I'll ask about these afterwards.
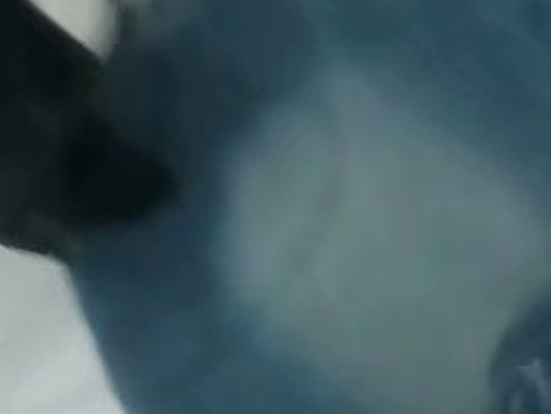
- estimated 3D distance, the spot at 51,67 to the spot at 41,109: 1.4 cm
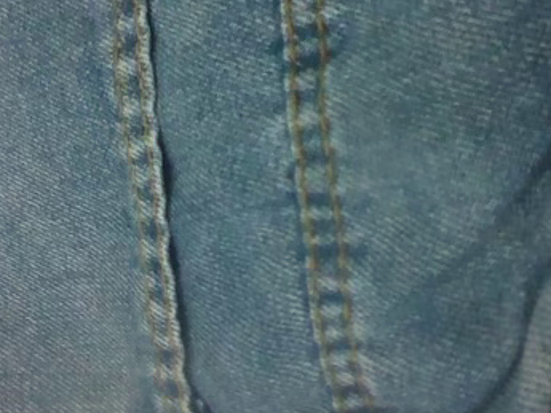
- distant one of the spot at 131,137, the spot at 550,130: the spot at 131,137
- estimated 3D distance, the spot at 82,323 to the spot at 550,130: 10.3 cm
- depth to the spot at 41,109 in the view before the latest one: 38.2 cm
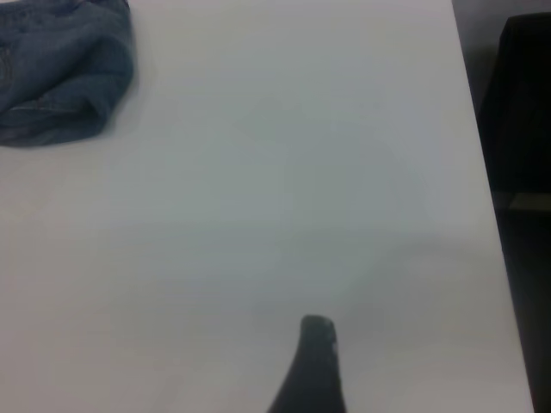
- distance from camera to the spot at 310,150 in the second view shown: 14.8 cm
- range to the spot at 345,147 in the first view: 41.3 cm
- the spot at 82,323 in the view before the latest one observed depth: 19.3 cm
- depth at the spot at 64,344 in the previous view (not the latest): 19.6 cm
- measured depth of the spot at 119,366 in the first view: 42.6 cm
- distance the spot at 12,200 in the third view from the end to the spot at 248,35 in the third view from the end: 11.2 cm
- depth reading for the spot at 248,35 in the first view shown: 45.1 cm
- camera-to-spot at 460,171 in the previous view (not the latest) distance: 13.6 cm
